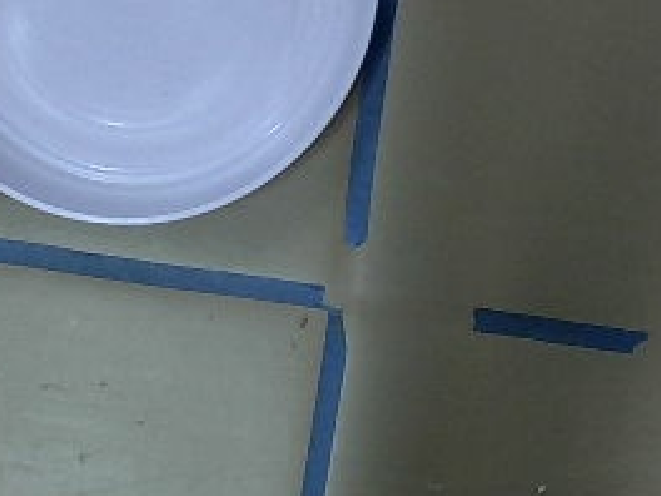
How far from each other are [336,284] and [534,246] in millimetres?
84

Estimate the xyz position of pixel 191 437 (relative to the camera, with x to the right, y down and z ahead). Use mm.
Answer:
(-60, 81, 495)

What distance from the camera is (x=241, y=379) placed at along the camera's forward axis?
492mm

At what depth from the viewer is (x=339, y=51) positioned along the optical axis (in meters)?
0.464

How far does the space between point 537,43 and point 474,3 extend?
3.0 cm

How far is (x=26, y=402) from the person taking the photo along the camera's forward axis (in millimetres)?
495

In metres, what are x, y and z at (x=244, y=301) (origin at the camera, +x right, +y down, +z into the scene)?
(-0.037, 0.023, 0.490)

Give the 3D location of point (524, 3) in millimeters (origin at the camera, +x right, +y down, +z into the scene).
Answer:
(79, -99, 479)

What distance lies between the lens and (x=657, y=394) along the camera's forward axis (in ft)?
1.603

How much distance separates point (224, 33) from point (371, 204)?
0.301 ft

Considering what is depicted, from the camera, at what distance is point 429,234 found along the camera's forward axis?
0.486m

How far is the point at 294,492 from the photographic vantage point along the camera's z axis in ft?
1.625

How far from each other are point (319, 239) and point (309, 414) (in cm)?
7.5

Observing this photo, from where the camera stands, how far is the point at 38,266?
0.491 m

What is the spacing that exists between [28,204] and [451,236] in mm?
173

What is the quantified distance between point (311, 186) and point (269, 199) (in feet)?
0.061

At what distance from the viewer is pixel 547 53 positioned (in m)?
0.480

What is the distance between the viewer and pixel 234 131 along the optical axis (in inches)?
18.76
